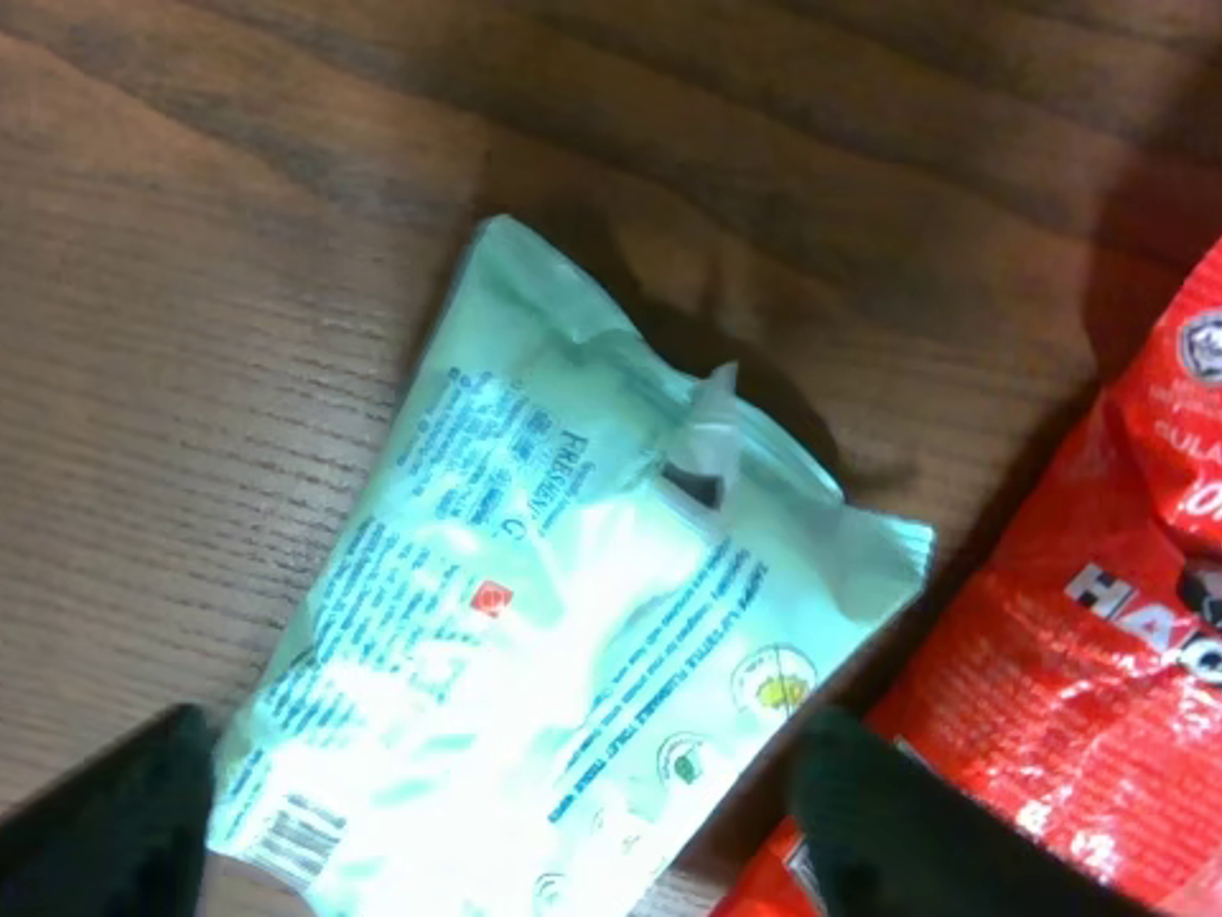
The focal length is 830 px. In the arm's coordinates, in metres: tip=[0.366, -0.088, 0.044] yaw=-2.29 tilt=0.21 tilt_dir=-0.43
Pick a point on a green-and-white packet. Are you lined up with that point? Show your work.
Green-and-white packet: at (607, 582)
Where the gripper would land: (503, 642)
Error right in the image ≈ 0.016 m
Error up in the image ≈ 0.010 m
Image right, in the arm's axes = (cos(yaw), sin(yaw)) = (cos(-2.29), sin(-2.29)) = (-0.659, -0.752)
Image up, in the arm's axes = (-sin(yaw), cos(yaw)) = (0.752, -0.659)
Move = error right × image right + error up × image up = 0.016 × (-0.659, -0.752) + 0.010 × (0.752, -0.659) = (-0.003, -0.019) m
New position = tip + move = (0.366, -0.088) + (-0.003, -0.019) = (0.363, -0.107) m
Length of the move = √((-0.003)² + (-0.019)²) = 0.019 m
Lined up (within 0.02 m)? 0.019 < 0.02, so yes
